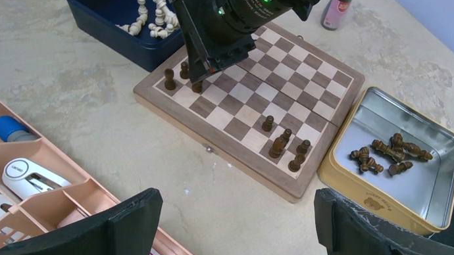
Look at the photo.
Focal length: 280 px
The fingertips would come level with the board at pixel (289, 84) after a forward move of 316 mm.
The fingertips would come level with the dark brown pawn at pixel (268, 123) after a forward move of 222 mm.
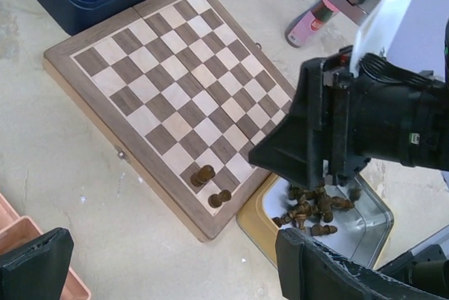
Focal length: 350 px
The fingertips would come level with the dark brown pawn at pixel (204, 174) after a forward move of 193 mm.
The fingertips would come level with the board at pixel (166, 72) after a forward move of 323 mm.
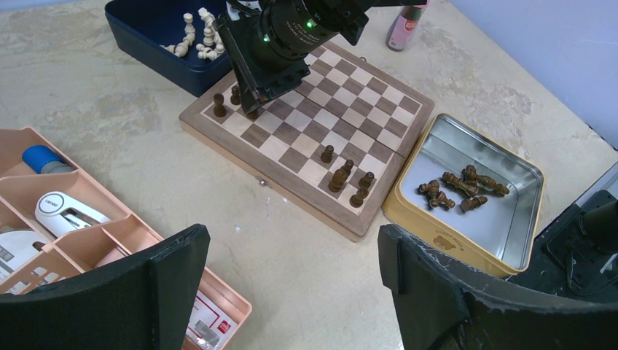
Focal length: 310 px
The fingertips would come level with the board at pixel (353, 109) after a forward move of 319 mm.
The fingertips would come level with the dark brown pawn at pixel (219, 109) after a forward move of 265 mm.
